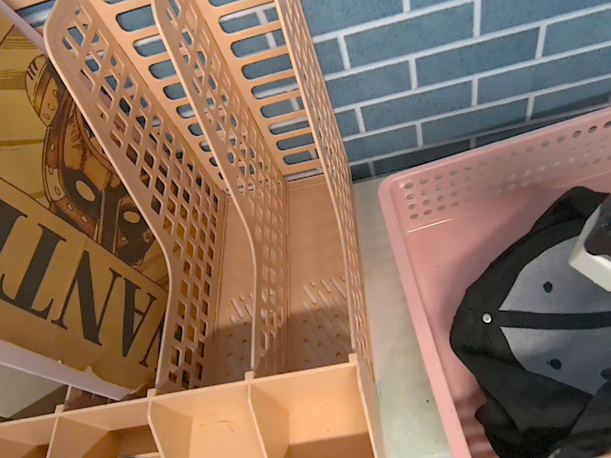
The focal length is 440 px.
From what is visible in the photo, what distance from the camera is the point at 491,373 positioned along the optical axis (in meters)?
0.330

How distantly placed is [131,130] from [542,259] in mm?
377

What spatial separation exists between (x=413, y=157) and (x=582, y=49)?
0.207m

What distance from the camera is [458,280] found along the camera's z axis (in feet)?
1.371

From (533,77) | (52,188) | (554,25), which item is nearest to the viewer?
(52,188)

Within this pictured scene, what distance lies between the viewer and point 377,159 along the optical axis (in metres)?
0.531

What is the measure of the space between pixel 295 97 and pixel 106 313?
9.84 inches

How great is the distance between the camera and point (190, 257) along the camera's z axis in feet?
1.476

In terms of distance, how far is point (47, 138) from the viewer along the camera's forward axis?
1.170 feet

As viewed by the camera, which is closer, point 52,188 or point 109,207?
point 52,188

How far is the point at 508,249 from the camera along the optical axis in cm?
38.1

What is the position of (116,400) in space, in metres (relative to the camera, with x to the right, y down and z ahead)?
(-0.145, 0.125, 0.365)

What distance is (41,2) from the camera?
0.369m

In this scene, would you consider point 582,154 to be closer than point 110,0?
No

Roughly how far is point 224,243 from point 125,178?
0.173m

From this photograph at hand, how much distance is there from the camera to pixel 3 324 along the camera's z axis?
0.970 ft

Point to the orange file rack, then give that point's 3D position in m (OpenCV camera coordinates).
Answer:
(251, 173), at (-0.049, -0.049, 0.423)

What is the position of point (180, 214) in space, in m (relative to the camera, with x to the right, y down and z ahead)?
(-0.123, -0.014, 0.455)
